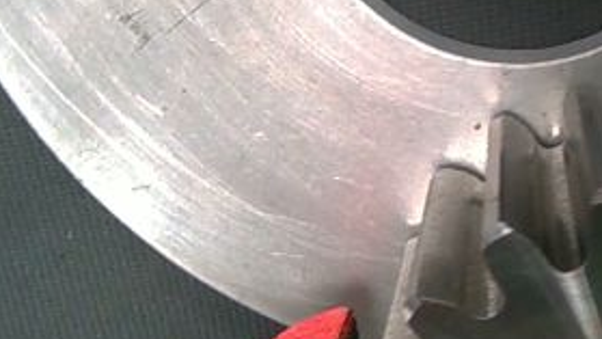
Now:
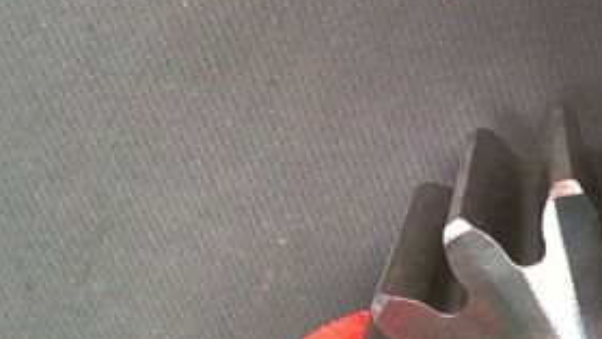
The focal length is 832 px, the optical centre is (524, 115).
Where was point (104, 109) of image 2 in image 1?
out of view
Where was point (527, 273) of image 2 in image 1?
moved
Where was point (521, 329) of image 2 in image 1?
moved
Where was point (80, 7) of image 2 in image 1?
out of view
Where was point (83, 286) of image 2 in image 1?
out of view
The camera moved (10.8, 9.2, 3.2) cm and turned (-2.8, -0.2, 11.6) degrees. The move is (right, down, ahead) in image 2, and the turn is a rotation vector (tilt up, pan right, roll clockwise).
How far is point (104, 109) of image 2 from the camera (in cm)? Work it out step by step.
Same point in image 1: out of view, so can't triangulate
Depth ~ 11.1 cm
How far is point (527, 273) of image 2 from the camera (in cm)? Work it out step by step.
Same point in image 1: it moved, so can't triangulate
Depth ~ 7.3 cm
